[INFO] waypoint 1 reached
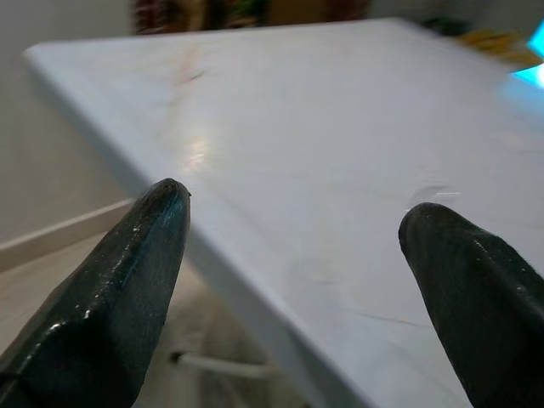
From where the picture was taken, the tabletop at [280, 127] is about 29.2 cm away.
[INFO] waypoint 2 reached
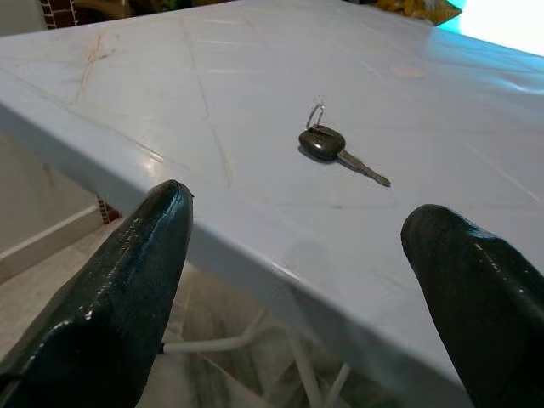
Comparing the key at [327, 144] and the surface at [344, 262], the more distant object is the key at [327, 144].
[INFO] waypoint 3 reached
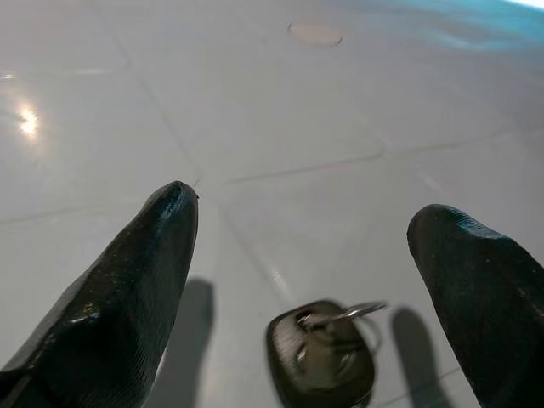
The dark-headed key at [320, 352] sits 11.1 cm from the camera.
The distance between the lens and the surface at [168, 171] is 16.5 cm.
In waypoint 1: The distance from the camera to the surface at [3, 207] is 80.4 cm.
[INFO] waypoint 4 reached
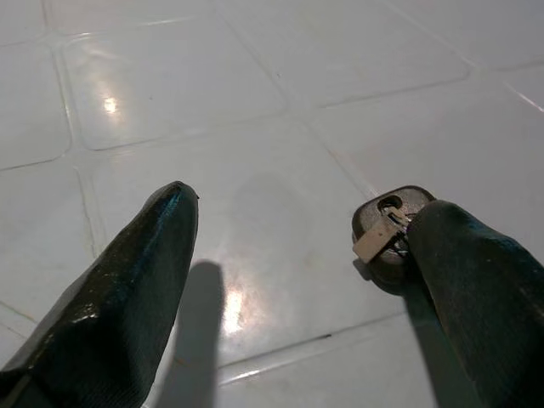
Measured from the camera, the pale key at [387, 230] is 11.3 cm away.
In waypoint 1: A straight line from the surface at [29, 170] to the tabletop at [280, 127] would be 76.7 cm long.
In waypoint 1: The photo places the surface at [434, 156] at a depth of 31.0 cm.
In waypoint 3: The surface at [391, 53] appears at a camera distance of 31.5 cm.
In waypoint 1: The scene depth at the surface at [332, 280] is 18.4 cm.
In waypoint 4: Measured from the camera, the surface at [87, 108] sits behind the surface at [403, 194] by 4.7 cm.
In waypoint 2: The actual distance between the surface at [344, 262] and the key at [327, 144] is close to 10.7 cm.
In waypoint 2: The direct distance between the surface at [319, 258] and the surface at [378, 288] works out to 3.6 cm.
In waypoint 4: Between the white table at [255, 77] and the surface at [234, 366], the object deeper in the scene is the white table at [255, 77].
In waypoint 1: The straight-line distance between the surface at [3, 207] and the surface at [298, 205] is 87.2 cm.
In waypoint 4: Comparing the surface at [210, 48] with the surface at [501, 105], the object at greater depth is the surface at [210, 48].
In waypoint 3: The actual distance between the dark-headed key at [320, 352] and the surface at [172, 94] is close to 16.8 cm.
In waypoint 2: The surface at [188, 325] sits 89.6 cm from the camera.
